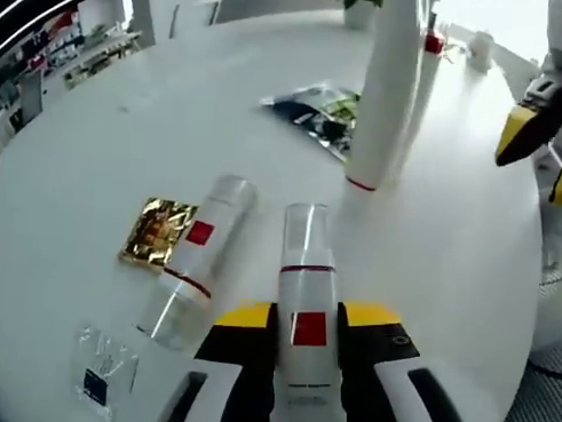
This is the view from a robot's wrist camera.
How much distance separates the camera from the white tube @ 386,66? [mm]
Answer:
87
How far off is the white tube @ 386,66 from the round white table @ 113,135? [mm]
Answer:
347
Does the camera see the round white table @ 113,135 at a greater distance than pixel 121,257?
Answer:
Yes.
So how far away from us is pixel 384,327 in this picture? [mm]
Answer:
82
Please report the distance between the lens and pixel 117,296. [mm]
Answer:
143
Pixel 488,153 and pixel 196,251: which of them is farther from the lens?
Answer:
pixel 488,153
Based on this photo, what's the distance between pixel 117,296 and pixel 488,153? [mm]
Answer:
426
